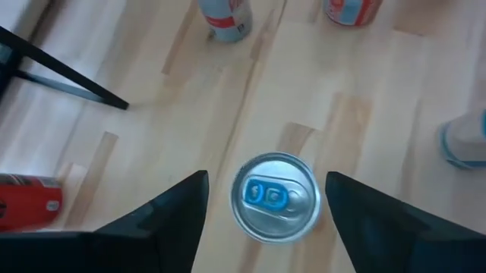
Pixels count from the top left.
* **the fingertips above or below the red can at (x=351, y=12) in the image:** below
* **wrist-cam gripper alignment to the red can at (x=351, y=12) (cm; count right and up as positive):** 10.6, 9.5
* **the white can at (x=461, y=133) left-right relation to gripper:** right
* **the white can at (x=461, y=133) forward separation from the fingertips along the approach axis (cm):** 11.2
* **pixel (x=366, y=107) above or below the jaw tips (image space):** above
